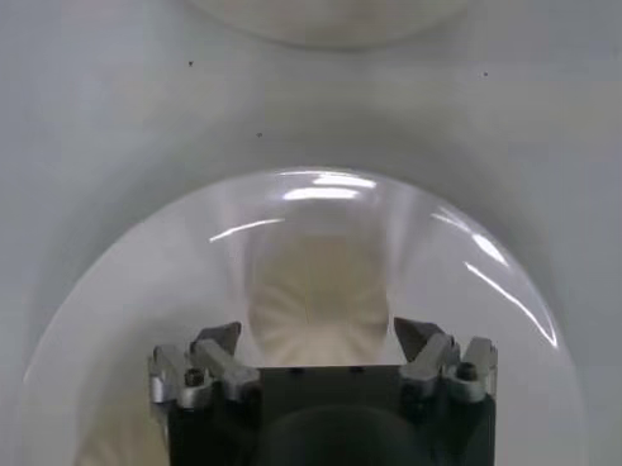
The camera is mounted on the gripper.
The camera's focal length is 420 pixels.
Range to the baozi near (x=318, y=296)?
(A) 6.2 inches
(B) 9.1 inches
B
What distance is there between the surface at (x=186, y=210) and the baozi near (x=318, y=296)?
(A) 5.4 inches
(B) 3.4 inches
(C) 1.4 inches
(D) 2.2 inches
B
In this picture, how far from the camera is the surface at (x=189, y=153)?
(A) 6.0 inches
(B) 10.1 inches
B
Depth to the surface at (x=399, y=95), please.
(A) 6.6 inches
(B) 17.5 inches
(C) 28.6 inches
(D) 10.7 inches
D
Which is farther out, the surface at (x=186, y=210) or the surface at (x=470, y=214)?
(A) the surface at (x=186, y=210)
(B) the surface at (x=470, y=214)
B
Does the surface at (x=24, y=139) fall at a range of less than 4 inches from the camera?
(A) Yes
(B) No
B
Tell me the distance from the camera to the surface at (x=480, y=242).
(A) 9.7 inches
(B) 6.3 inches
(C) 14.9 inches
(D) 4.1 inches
A
